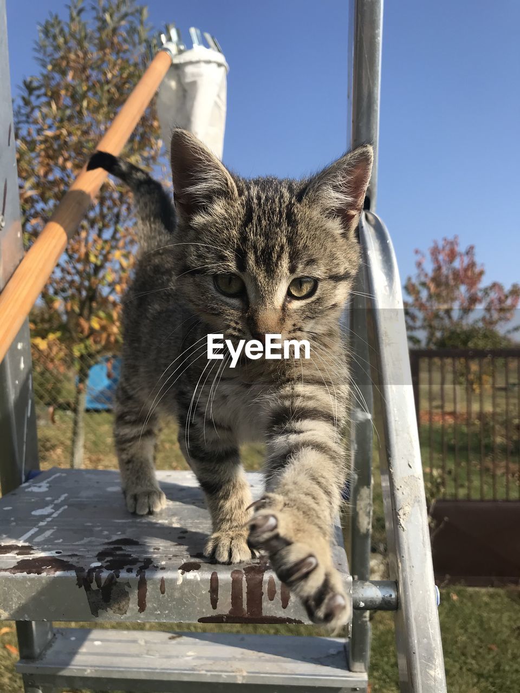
<question>To pick up the tabby kitten located at [261, 400], how wide is it across?</question>
<answer>0.104 metres</answer>
<question>how far away is the tabby kitten located at [261, 400] from the camera in this shot</question>
<answer>0.333 metres</answer>
